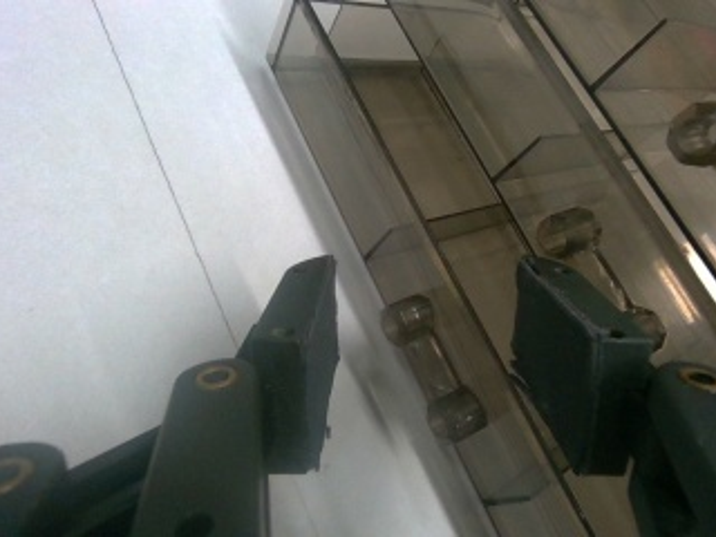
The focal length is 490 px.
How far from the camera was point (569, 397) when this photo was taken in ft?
0.24

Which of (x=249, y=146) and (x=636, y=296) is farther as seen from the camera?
(x=249, y=146)

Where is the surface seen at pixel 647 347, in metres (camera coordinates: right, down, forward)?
(0.041, 0.011, 0.067)

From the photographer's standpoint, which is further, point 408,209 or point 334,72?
point 334,72

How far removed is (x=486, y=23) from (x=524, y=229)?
52mm

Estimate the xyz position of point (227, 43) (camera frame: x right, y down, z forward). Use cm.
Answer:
(-4.3, -7.5, 16.3)

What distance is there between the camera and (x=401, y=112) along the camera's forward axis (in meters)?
0.15

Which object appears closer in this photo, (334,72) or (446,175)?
(334,72)

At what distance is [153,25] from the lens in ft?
0.51

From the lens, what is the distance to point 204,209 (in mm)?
133

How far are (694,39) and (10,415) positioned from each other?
0.472ft

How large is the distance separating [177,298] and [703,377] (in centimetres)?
10.6

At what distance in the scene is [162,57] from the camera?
15.0 centimetres

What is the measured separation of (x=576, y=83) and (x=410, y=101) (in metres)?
0.07

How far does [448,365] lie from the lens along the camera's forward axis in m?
0.12

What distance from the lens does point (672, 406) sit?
60 millimetres

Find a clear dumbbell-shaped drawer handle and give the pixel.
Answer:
[430, 370]

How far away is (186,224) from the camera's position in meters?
0.13
